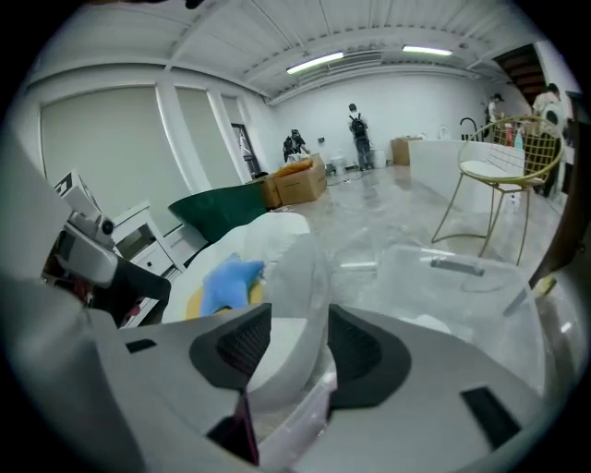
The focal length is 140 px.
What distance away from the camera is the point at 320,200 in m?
1.924

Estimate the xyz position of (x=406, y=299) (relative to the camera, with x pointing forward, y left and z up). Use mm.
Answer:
(416, -400, -236)

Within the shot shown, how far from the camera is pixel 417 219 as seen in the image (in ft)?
2.882

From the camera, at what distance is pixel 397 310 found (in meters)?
0.441

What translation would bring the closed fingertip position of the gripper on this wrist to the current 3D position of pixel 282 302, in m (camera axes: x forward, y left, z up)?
(0.246, 0.040, -0.126)

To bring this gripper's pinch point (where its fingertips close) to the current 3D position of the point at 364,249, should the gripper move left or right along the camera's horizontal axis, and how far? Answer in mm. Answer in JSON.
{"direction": "right", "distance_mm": 412}

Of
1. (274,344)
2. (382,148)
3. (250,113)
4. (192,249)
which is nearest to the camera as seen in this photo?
(274,344)

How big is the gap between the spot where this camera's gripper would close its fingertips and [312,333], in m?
0.254

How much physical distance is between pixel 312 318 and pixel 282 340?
89mm

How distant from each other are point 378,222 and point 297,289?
0.971 m

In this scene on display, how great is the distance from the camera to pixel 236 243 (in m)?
0.807

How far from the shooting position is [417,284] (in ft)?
1.195

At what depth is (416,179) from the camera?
62.05 inches

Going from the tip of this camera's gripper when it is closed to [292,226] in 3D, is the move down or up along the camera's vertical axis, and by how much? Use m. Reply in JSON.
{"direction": "up", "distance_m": 0.093}

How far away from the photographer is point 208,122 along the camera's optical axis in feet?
5.548

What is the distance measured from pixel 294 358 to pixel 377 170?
11.753 ft

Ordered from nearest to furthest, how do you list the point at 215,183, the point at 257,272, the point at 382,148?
the point at 257,272
the point at 215,183
the point at 382,148

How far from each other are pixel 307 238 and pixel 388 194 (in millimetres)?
1482

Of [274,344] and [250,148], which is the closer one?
[274,344]

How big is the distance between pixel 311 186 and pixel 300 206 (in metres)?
0.329

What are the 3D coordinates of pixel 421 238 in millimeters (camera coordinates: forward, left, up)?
(712, -770, -16)

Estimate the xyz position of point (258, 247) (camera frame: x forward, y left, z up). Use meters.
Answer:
(0.702, 0.214, -0.056)

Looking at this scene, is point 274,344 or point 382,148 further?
point 382,148

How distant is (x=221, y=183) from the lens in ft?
6.617

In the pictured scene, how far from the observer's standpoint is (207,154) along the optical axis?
1.753m

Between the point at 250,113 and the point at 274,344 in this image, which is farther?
the point at 250,113

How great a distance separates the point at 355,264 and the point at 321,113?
4215 millimetres
